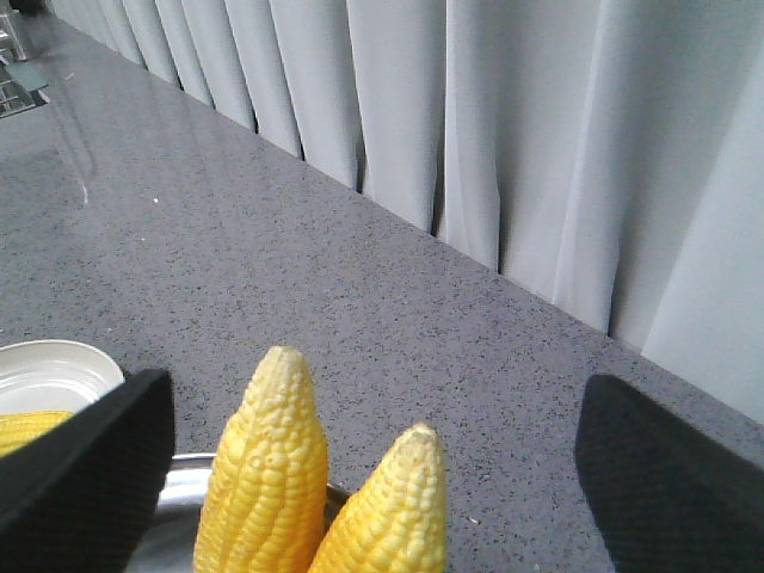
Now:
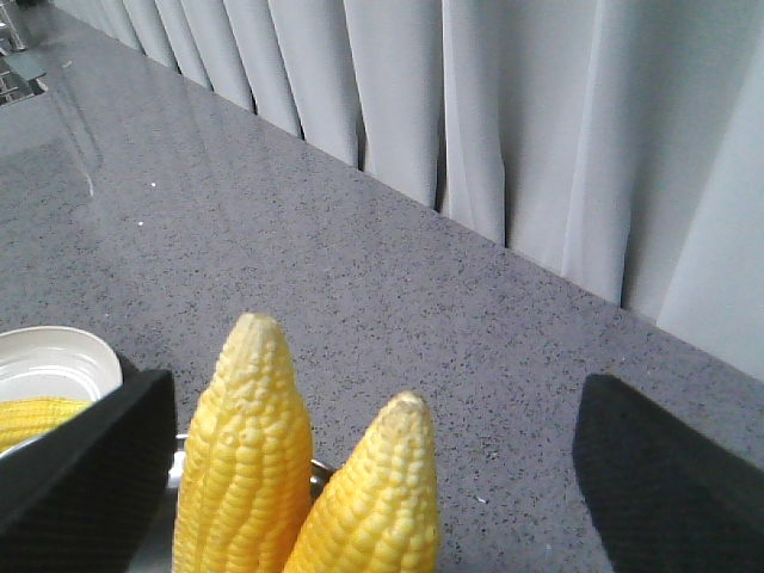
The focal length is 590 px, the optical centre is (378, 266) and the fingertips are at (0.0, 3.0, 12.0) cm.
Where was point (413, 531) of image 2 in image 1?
[424, 551]
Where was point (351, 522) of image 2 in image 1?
[369, 542]
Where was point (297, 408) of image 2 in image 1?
[317, 435]
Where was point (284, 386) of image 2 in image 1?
[307, 414]
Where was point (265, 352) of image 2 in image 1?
[292, 383]
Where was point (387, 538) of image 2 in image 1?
[402, 557]
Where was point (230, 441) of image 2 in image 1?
[258, 464]
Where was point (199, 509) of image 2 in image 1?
[225, 526]
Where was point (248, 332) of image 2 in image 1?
[277, 364]
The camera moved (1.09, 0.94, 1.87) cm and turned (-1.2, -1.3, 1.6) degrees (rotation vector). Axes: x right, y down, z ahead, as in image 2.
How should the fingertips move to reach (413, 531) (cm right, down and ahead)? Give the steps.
Same point in image 1: (424, 551)
Lens distortion: small
Corrected for the turn = (424, 551) rotated by (1.2, 1.3, -1.6) degrees = (445, 535)
Shift in x = 445 - 413 = 32 px
Pixels from centre = 445 - 378 = 67 px
Depth = (focal length * move right - pixels from centre * move ahead) / shift = (590 * 1.09 - 67 * 1.87) / 32 = (643.1 - 125.29) / 32 = 517.81 / 32 = 16.2 cm
Right of the camera = (x - centre x) * depth / focal length = (413 - 378) * 16.2 / 590 = 1.0 cm
Down from the camera = (y - centre y) * depth / focal length = (531 - 266) * 16.2 / 590 = 7.3 cm
Offset = (right, down, depth) - fingertips = (1.0, 7.3, 16.2) - (0.0, 3.0, 12.0) = (1.0, 4.3, 4.2) cm
If I closed now, would that point be between the fingertips? no
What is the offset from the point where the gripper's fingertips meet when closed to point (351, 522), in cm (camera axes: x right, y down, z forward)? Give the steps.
Same point in image 1: (369, 542)
Lens distortion: small
Corrected for the turn = (369, 542) rotated by (1.2, 1.3, -1.6) degrees = (390, 527)
Shift in x = 390 - 351 = 39 px
Pixels from centre = 390 - 378 = 12 px
Depth = (focal length * move right - pixels from centre * move ahead) / shift = (590 * 1.09 - 12 * 1.87) / 39 = (643.1 - 22.44) / 39 = 620.66 / 39 = 15.9 cm
Right of the camera = (x - centre x) * depth / focal length = (351 - 378) * 15.9 / 590 = -0.7 cm
Down from the camera = (y - centre y) * depth / focal length = (522 - 266) * 15.9 / 590 = 6.9 cm
Offset = (right, down, depth) - fingertips = (-0.7, 6.9, 15.9) - (0.0, 3.0, 12.0) = (-0.7, 3.9, 3.9) cm
If I closed now, would that point be between the fingertips? no
